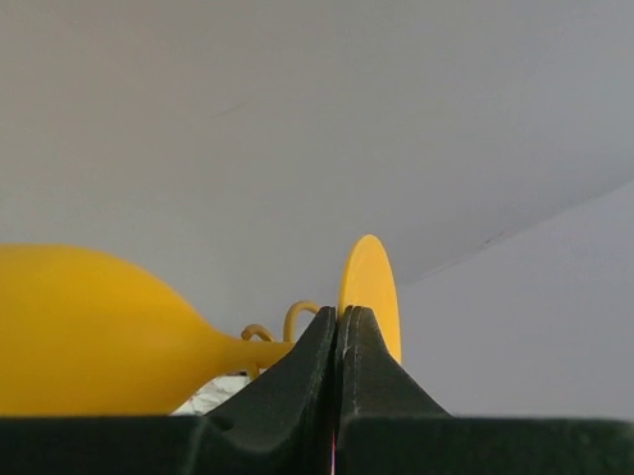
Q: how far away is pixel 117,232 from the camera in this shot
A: 41.6 centimetres.
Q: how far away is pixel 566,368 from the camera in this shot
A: 68.8 centimetres.
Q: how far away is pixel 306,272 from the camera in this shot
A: 62.1 centimetres.
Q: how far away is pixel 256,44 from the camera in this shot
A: 28.4 centimetres.
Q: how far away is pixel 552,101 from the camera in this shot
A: 43.2 centimetres.
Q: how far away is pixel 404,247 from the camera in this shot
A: 65.2 centimetres.
